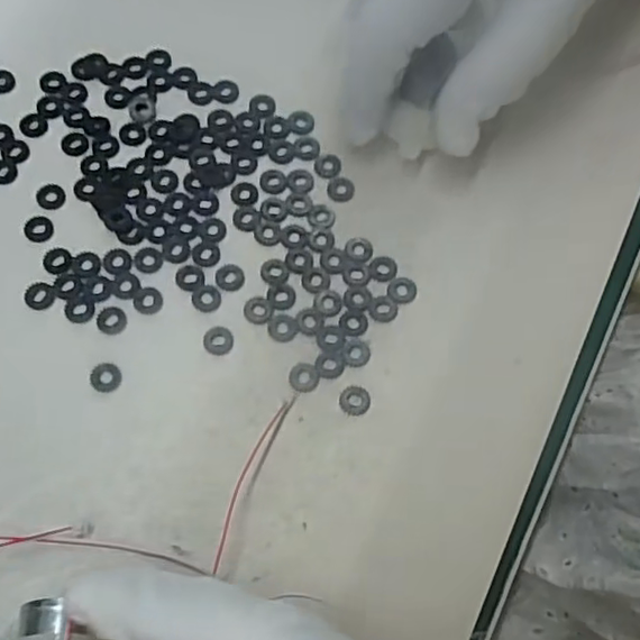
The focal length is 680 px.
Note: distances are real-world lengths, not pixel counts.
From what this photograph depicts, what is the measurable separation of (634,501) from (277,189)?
201 mm

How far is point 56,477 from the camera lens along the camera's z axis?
225 millimetres

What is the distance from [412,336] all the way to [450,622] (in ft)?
0.326

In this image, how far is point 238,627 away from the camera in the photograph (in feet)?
0.559

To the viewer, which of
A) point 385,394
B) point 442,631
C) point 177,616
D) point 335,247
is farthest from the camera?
point 335,247

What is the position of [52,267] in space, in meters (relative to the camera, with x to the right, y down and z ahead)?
(-0.100, -0.019, 0.254)

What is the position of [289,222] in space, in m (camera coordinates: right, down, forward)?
(-0.012, -0.037, 0.268)

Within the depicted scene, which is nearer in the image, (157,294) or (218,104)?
(157,294)

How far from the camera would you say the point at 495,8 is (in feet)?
0.774

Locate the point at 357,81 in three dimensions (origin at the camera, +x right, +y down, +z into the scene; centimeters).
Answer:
(1.3, -8.5, 25.3)

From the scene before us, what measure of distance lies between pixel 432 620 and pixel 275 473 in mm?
71

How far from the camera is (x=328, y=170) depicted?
280 mm

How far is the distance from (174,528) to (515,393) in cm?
12.7

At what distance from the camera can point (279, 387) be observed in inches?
9.55

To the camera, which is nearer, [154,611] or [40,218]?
[154,611]

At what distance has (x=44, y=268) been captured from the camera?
9.95 inches

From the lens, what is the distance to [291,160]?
280 mm

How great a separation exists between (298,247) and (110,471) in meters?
0.108

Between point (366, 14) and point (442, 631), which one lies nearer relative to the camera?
point (442, 631)

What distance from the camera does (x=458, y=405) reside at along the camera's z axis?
240mm

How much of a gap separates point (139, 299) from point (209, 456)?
0.064 meters

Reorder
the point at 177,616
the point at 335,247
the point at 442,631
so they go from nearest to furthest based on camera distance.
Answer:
the point at 177,616 < the point at 442,631 < the point at 335,247

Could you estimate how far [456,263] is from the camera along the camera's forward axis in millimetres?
265
